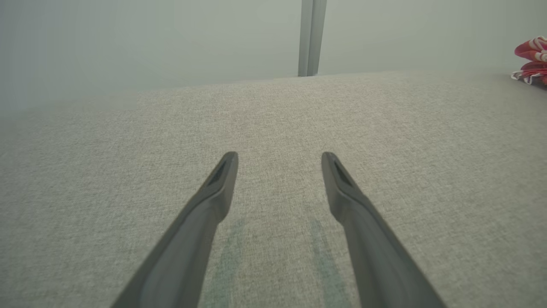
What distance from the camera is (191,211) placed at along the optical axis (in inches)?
2.90

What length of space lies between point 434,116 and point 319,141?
137 mm

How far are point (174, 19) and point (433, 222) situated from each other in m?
0.576

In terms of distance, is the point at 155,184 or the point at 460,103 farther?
the point at 460,103

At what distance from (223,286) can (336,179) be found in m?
0.077

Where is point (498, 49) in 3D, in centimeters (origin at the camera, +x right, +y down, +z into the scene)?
(86.2, -38.2, 74.3)

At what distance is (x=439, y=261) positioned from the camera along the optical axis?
0.110 meters

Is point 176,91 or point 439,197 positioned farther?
point 176,91

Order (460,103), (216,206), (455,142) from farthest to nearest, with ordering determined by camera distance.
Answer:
1. (460,103)
2. (455,142)
3. (216,206)

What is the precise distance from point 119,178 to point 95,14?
480 mm

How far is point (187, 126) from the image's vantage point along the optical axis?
205 mm

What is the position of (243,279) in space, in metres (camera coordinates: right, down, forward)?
(-0.015, 0.066, 0.105)

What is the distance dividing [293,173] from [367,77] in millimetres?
222

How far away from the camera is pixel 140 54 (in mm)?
487

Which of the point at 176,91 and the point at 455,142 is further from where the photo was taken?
the point at 176,91

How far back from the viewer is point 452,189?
0.474 ft

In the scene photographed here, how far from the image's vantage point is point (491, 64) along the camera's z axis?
779mm

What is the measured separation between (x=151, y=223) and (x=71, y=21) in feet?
1.808

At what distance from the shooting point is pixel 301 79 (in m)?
0.292

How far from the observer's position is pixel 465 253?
0.113 meters

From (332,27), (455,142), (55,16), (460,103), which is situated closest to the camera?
(455,142)

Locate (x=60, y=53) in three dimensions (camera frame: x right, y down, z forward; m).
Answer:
(-0.478, -0.215, 0.438)

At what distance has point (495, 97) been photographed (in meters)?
0.260
